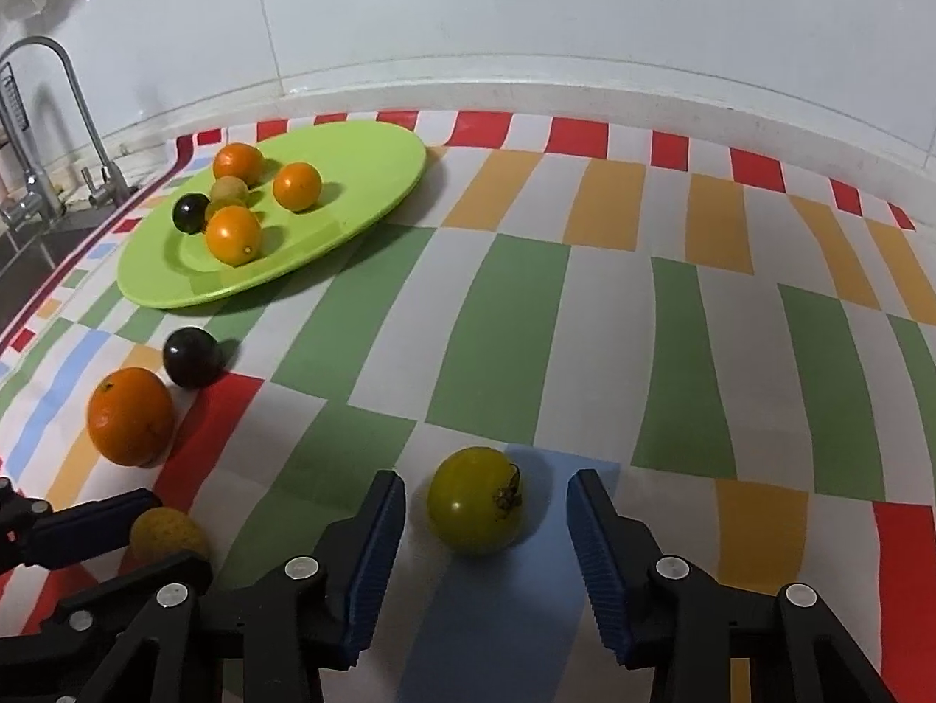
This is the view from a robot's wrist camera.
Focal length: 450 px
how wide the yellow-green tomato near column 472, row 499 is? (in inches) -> 1.0
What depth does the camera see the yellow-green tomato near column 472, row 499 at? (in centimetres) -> 11.0
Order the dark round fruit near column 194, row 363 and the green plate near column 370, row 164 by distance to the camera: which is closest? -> dark round fruit
